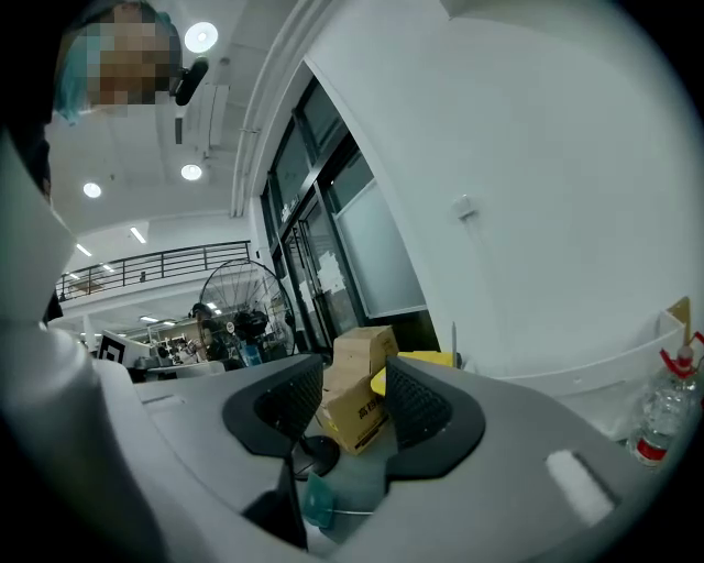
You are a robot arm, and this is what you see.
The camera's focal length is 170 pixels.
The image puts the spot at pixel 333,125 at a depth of 1.8 m.
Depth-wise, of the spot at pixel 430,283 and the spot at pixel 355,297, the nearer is the spot at pixel 430,283.
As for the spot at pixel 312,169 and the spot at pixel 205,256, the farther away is the spot at pixel 205,256.
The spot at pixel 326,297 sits 2.4 m from the camera.
